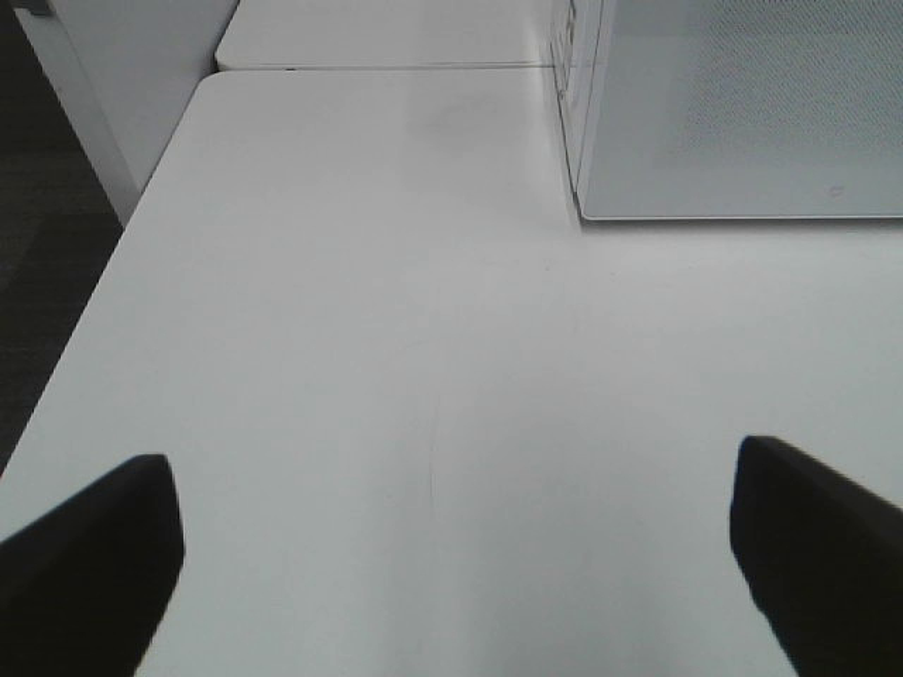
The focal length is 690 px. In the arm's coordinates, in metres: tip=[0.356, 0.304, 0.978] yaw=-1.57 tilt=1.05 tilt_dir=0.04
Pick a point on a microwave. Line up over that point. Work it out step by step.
Microwave: at (707, 109)
Spot straight below the gripper: below the picture
Gap right in the picture ≈ 0.161 m
Gap up in the picture ≈ 0.335 m
Picture right, in the arm's axes = (cos(yaw), sin(yaw)) = (cos(-1.57), sin(-1.57)) = (0.001, -1.000)
Picture up, in the arm's axes = (-sin(yaw), cos(yaw)) = (1.000, 0.001)
Move = gap right × picture right + gap up × picture up = 0.161 × (0.001, -1.000) + 0.335 × (1.000, 0.001) = (0.335, -0.161) m
New position = tip + move = (0.356, 0.304) + (0.335, -0.161) = (0.691, 0.143) m
Length of the move = √(0.335² + (-0.161)²) = 0.372 m
Lined up to begin with (within 0.02 m)? 0.372 ≥ 0.02, so no
